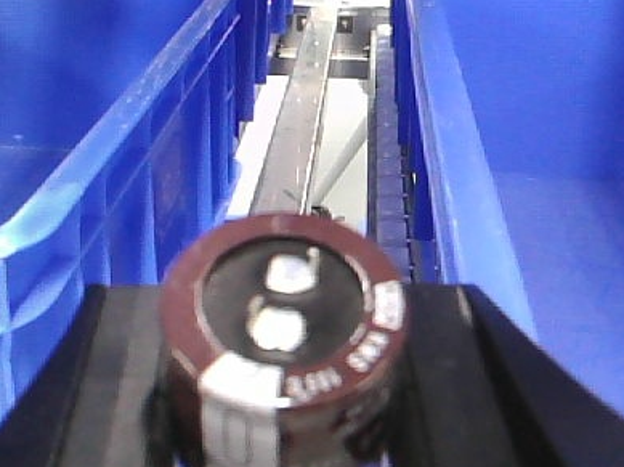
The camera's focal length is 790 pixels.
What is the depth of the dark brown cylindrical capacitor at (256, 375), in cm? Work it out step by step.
Real span ≈ 2.5 cm
Edge pixels: (167, 375), (395, 375)
Span in pixels = 395 − 167 = 228 px
Distance from the camera = focal length × real span ÷ span in pixels = 790 × 2.5 ÷ 228 = 8.7 cm
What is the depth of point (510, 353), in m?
0.091
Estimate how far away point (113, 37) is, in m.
0.612
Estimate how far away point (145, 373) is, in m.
0.091
